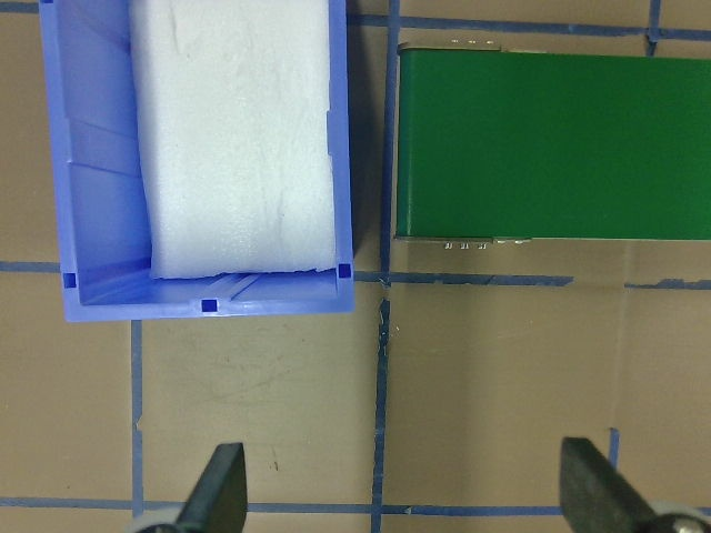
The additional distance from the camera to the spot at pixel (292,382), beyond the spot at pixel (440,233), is 83 mm.
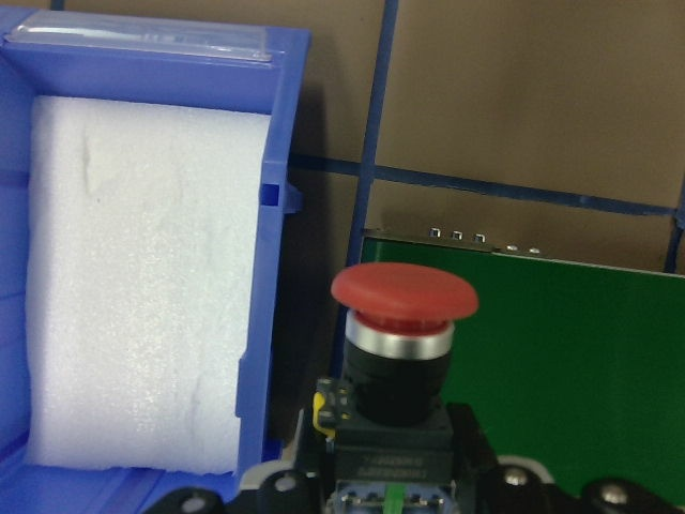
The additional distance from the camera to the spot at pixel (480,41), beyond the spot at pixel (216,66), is 64 mm.
